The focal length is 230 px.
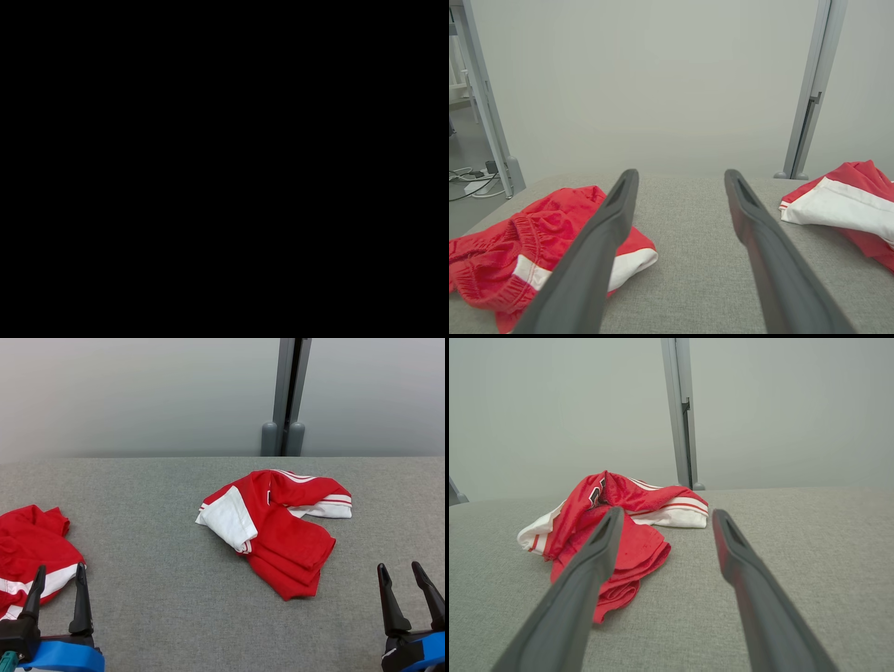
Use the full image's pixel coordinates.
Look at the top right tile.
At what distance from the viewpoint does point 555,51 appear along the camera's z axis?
66.9cm

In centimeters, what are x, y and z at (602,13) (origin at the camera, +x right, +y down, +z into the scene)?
(-18.8, -41.5, 60.6)

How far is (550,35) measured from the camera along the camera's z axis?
0.652 meters

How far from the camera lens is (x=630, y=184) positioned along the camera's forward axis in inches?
3.66

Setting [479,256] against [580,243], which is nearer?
[580,243]

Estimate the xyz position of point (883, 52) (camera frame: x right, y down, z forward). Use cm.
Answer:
(55.9, -30.2, 53.0)

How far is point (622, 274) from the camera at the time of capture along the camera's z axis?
210mm

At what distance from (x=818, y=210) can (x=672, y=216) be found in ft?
0.640

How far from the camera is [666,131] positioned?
0.725 m

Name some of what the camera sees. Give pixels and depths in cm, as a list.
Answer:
- grey frame leg (486, 107): 81.8 cm

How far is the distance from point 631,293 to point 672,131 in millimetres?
549

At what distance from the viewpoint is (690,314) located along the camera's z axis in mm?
208

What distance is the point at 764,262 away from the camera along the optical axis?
2.50 inches

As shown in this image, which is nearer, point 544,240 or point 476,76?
point 544,240

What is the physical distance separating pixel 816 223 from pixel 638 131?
57.0 centimetres

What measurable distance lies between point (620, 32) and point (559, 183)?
1.435 ft

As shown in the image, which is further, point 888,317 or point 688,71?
point 688,71

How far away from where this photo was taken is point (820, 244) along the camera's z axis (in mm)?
270
